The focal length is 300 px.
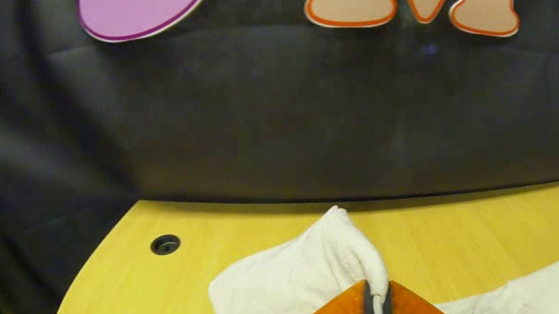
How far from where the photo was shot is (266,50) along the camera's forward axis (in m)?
0.337

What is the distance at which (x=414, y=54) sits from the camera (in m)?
0.330

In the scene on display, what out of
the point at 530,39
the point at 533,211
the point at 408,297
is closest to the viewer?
the point at 408,297

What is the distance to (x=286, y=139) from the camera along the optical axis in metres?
0.408

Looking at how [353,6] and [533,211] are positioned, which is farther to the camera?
[533,211]

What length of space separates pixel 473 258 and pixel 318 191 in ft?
0.864

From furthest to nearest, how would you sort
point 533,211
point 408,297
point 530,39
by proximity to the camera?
point 533,211
point 530,39
point 408,297

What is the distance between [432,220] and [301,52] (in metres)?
0.347

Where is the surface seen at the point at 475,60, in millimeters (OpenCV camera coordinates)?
(264, -160, 325)

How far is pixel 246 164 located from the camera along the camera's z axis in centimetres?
44.1

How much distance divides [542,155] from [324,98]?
435mm

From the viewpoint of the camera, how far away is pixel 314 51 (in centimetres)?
33.4

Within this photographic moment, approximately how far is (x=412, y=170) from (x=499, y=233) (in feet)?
0.613

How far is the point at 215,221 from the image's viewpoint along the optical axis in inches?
19.10

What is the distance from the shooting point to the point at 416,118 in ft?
1.241

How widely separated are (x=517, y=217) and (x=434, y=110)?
26.6cm

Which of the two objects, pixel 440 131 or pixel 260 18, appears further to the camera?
pixel 440 131

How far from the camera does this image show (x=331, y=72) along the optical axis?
13.73 inches

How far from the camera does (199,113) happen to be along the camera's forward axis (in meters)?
0.392

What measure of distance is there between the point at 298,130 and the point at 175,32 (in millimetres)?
223

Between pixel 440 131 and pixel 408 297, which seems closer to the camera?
pixel 408 297

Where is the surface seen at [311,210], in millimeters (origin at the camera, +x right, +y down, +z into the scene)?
(51, 101, 485)

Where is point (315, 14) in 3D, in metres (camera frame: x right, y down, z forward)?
(0.029, -0.187, 0.307)
